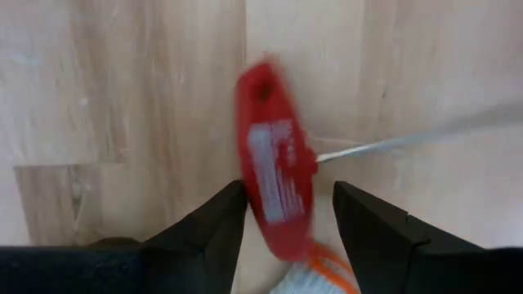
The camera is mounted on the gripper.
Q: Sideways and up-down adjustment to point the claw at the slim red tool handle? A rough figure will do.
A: Left: 1 cm / up: 2 cm
